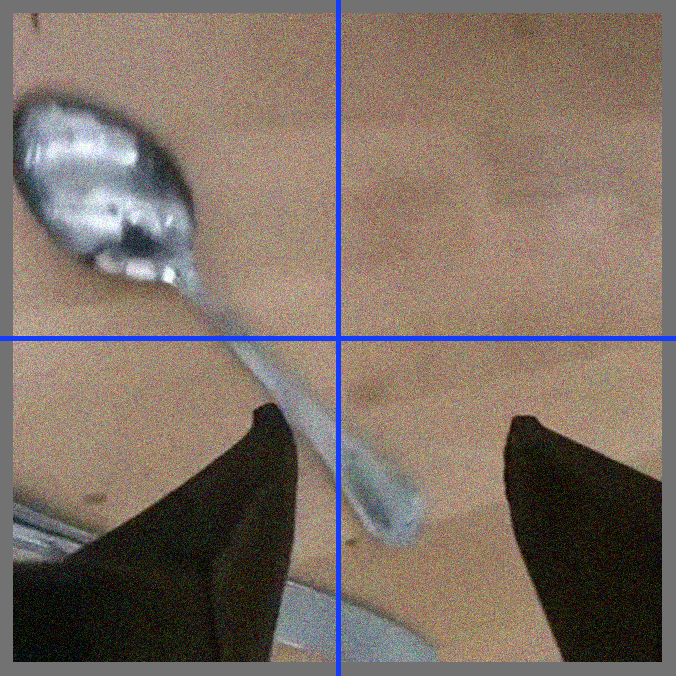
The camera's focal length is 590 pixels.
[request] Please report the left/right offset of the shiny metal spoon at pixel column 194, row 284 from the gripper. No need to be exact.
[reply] 5 cm to the left
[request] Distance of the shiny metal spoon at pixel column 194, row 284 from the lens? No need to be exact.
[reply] ~17 cm
